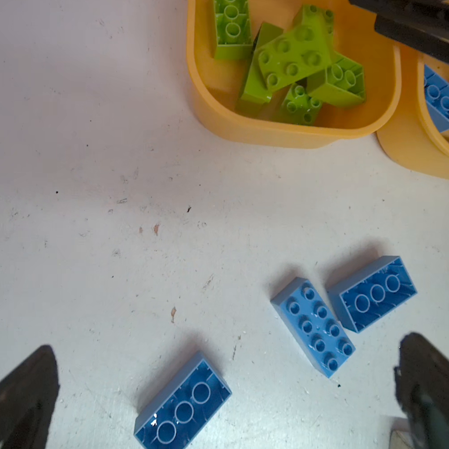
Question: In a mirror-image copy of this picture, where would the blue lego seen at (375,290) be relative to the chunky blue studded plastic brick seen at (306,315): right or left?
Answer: Left.

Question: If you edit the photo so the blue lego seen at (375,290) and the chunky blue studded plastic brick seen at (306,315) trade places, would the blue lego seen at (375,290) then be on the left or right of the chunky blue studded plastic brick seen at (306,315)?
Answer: Left.

